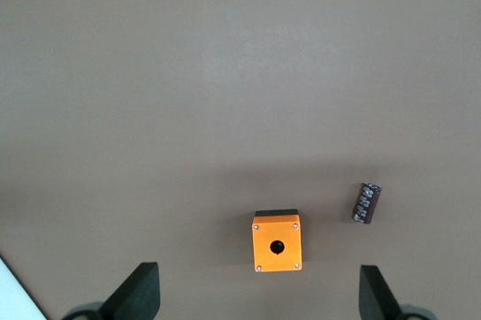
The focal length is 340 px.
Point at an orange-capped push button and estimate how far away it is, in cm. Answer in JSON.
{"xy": [276, 227], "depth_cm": 50.9}
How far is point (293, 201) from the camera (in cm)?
56.6
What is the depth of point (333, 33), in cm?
52.9
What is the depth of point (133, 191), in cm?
56.4
